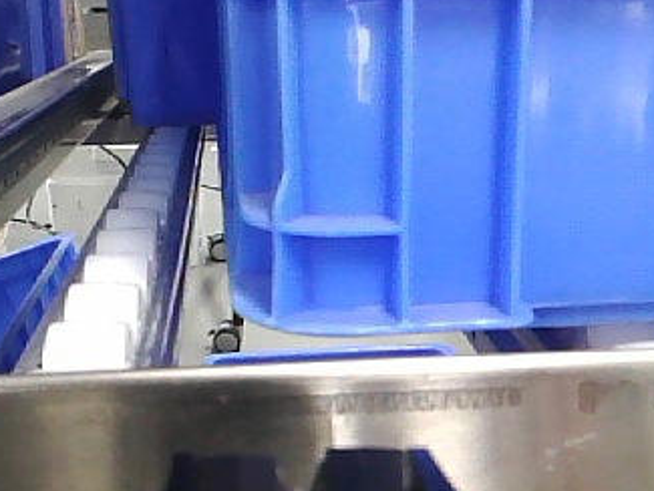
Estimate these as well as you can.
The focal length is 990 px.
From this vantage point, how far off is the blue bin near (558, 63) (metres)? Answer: 0.242 m
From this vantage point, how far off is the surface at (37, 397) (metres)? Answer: 0.193 m
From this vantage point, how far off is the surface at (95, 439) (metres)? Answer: 0.196 m
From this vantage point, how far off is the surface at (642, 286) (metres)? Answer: 0.261 m
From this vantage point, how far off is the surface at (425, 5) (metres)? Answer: 0.235 m
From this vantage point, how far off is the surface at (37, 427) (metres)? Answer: 0.194 m
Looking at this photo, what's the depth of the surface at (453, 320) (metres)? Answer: 0.258 m
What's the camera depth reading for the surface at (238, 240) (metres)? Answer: 0.259 m
